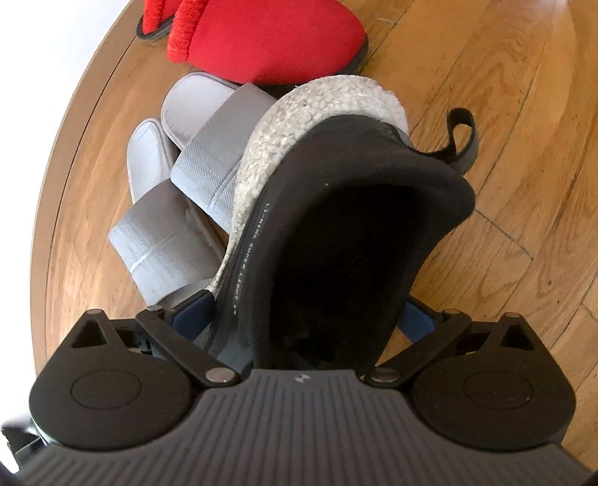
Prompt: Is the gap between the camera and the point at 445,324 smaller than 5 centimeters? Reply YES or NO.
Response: NO

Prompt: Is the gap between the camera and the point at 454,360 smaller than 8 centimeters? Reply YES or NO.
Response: YES

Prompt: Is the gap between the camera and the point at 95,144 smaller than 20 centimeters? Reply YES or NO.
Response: NO

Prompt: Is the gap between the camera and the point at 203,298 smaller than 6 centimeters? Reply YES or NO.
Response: NO

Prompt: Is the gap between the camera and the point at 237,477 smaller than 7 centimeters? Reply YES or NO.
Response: YES

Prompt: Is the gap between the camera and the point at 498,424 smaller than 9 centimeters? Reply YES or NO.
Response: YES

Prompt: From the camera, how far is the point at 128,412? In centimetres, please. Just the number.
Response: 4.2

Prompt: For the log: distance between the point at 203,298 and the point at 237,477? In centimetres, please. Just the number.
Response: 8.9

